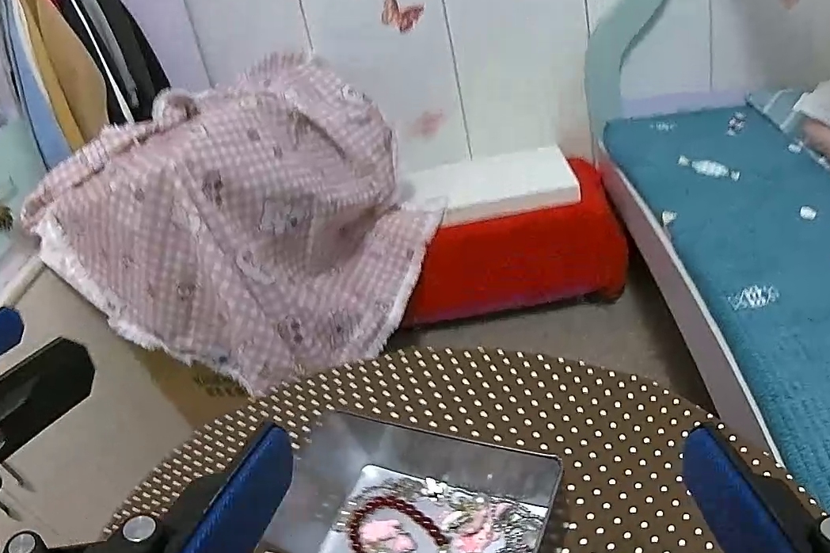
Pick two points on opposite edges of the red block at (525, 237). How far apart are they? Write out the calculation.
True size ≈ 50.4 cm
Edges: (427, 251), (618, 225)
Size in the image = √((618 - 427)² + (251 - 225)²) = 193 px
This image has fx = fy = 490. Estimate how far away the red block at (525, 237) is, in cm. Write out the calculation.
Depth = focal length · true size / size in the image = 490 · 50.4 / 193 = 128.0 cm
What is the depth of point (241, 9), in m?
1.109
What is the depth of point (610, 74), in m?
1.301
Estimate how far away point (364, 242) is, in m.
1.221
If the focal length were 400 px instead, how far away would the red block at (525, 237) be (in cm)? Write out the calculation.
Depth = focal length · true size / size in the image = 400 · 50.4 / 193 = 104.5 cm
